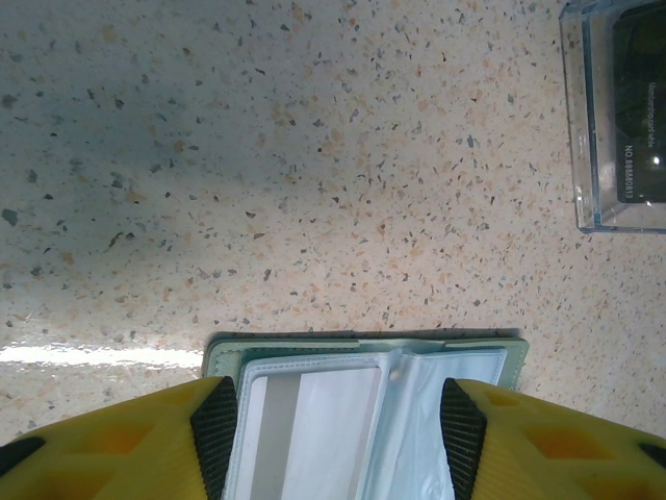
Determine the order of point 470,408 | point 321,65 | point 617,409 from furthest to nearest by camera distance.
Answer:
1. point 617,409
2. point 321,65
3. point 470,408

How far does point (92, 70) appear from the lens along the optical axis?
10.4cm

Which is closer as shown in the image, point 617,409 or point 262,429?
point 262,429

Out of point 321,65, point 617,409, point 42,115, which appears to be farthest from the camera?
point 617,409

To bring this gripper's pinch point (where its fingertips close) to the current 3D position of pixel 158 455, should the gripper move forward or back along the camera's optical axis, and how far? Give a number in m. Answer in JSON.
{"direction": "back", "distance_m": 0.035}

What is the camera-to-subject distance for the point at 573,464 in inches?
2.22

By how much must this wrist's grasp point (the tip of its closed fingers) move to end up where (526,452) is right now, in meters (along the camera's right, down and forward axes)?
(0.027, -0.004, -0.034)

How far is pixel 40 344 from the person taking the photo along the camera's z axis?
11.5 cm

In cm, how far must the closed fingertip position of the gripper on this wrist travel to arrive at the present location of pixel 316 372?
6.0

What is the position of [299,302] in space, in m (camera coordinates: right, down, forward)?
(-0.012, 0.019, 0.149)

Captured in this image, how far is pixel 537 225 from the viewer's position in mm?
195

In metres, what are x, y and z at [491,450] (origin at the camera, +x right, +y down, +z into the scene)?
(0.026, 0.033, 0.065)

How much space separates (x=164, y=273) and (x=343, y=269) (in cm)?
6.3

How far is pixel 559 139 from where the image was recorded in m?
0.19

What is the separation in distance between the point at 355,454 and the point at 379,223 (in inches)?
3.85

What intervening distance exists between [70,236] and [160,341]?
0.04 m

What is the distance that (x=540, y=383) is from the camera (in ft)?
0.76

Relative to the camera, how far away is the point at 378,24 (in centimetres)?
13.4

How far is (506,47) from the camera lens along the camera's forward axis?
159 mm

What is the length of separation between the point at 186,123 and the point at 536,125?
5.76 inches

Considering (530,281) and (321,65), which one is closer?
(321,65)

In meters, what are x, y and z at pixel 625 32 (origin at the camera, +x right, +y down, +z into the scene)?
(0.123, -0.091, 0.169)

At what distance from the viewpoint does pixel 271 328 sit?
14.6 centimetres

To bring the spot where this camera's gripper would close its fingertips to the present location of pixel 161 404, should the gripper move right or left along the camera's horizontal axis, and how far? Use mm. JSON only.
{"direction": "left", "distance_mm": 33}

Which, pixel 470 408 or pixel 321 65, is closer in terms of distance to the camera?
pixel 470 408

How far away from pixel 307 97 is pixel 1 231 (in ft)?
0.31

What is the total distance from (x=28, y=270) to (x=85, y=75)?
0.05 meters
